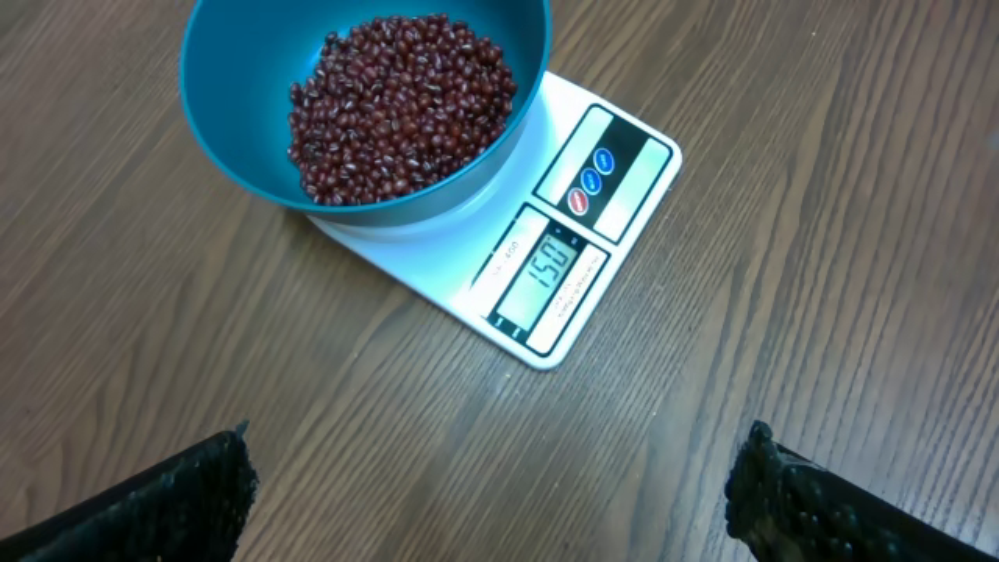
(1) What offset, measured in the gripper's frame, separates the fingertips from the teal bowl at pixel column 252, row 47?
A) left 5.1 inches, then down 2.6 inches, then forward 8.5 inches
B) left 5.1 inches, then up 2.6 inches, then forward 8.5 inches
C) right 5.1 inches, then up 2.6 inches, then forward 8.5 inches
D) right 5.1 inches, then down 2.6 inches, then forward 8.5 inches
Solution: B
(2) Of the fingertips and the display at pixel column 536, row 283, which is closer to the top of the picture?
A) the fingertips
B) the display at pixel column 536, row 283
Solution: B
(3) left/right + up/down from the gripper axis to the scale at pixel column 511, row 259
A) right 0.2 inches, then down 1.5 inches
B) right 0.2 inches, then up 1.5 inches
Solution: A
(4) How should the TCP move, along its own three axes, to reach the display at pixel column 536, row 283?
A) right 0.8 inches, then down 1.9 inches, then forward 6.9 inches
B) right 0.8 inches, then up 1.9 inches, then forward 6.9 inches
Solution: A
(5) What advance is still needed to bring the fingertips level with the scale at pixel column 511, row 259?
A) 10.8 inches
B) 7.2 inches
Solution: B
